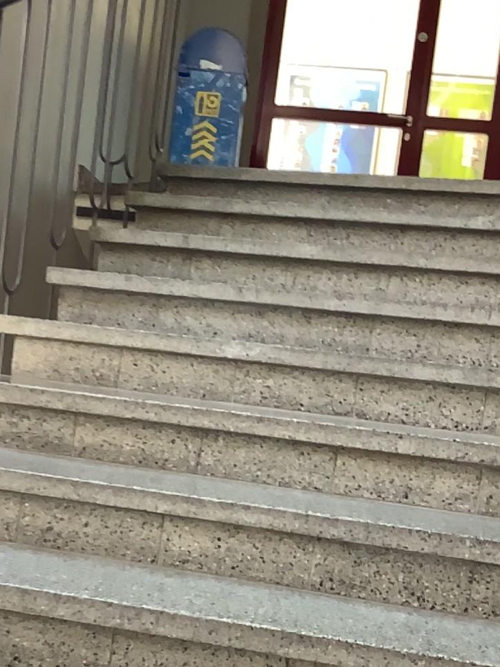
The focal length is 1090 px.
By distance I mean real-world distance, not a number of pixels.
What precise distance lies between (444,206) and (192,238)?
817 millimetres

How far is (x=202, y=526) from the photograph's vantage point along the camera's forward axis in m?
2.20

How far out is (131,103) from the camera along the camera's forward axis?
3858 millimetres

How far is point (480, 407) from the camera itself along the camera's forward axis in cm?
264

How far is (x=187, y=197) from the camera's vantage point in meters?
3.84

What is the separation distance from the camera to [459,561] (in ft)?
6.92

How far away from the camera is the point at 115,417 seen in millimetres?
2562

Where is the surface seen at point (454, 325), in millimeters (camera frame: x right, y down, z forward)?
(547, -20, 3004)

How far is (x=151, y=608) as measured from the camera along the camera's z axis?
1.90 meters

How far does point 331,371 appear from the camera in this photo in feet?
9.07

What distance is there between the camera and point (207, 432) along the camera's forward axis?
2.57 metres

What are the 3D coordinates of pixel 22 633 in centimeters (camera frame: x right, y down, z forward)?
(-41, 54, 191)

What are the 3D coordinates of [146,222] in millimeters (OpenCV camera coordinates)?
(-353, -376, 3728)
